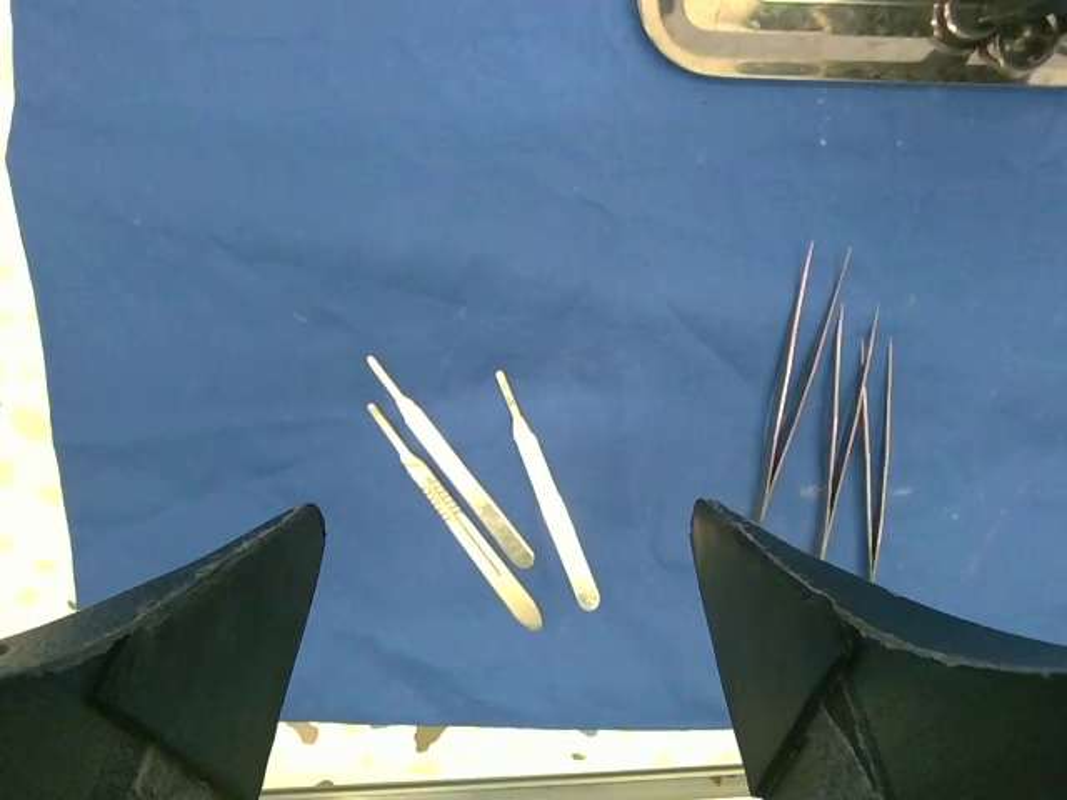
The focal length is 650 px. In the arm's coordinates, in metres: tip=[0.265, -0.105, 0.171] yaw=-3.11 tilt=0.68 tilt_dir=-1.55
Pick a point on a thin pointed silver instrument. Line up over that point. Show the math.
Thin pointed silver instrument: pixel (494, 570)
Going straight down, the gripper lands at: (518, 405)
Error right in the image: about -0.012 m
Error up in the image: about -0.082 m
Image right, in the arm's axes = (cos(yaw), sin(yaw)) = (cos(-3.11), sin(-3.11)) = (-1.000, -0.032)
Image up, in the arm's axes = (-sin(yaw), cos(yaw)) = (0.032, -1.000)
Move = error right * image right + error up * image up = -0.012 * (-1.000, -0.032) + (-0.082) * (0.032, -1.000) = (0.009, 0.082) m
New position = tip + move = (0.265, -0.105) + (0.009, 0.082) = (0.274, -0.023) m
Length of the move = sqrt(0.009^2 + 0.082^2) = 0.082 m
Lined up before moving (within 0.02 m)? 0.082 >= 0.02, so no
